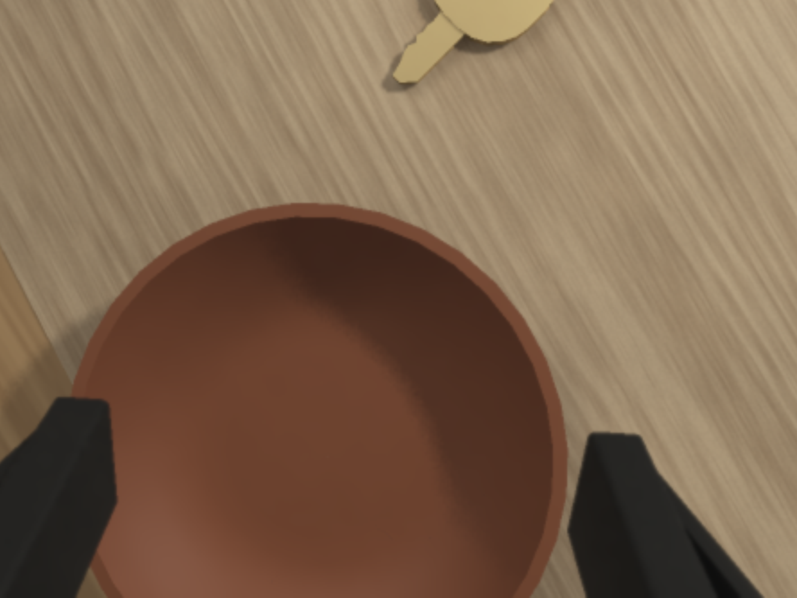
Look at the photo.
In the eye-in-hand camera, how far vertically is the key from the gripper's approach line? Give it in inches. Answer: That's 2.0 inches up, gripper frame.
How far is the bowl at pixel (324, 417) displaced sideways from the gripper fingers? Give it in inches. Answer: 0.3 inches left, more or less.
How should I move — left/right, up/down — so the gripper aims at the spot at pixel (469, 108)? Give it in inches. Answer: 1.0 inches right and 1.1 inches up.
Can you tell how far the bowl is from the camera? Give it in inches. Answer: 7.7 inches or so.
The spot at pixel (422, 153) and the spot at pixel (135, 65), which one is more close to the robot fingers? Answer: The nearer one: the spot at pixel (422, 153).
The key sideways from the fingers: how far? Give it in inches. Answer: 1.1 inches right, roughly.
